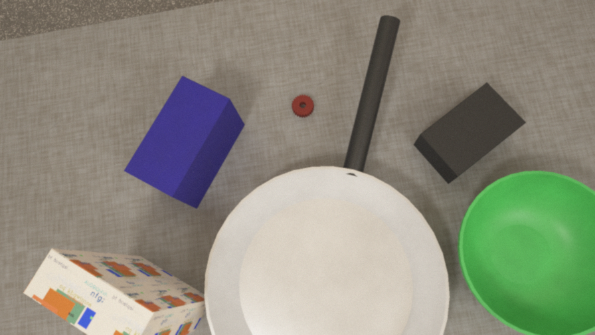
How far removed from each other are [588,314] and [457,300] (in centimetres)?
11.6

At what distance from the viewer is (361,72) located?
1.745ft

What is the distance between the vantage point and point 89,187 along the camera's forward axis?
523mm

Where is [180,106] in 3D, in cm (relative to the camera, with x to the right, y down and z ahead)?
(-11.9, -6.2, 44.8)

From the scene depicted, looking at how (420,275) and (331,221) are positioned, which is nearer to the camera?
(420,275)

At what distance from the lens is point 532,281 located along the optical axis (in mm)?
460

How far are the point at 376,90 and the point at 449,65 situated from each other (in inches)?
4.93

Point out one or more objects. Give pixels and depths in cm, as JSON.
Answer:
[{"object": "box", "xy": [115, 294], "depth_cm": 32.8}, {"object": "bowl", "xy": [532, 252], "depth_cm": 46.6}, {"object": "gear", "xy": [301, 102], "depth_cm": 51.9}]

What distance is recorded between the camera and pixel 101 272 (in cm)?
35.1

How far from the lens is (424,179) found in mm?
497

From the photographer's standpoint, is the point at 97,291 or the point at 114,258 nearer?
the point at 97,291

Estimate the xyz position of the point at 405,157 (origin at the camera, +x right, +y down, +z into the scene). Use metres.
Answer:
(0.123, -0.011, 0.504)

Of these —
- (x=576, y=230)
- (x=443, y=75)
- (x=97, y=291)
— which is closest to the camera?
(x=97, y=291)

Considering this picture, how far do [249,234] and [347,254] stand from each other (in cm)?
10.9

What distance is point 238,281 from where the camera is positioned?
18.91 inches

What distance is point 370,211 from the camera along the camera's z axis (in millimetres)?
488

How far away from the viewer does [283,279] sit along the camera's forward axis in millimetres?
479

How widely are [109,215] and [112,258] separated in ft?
0.373
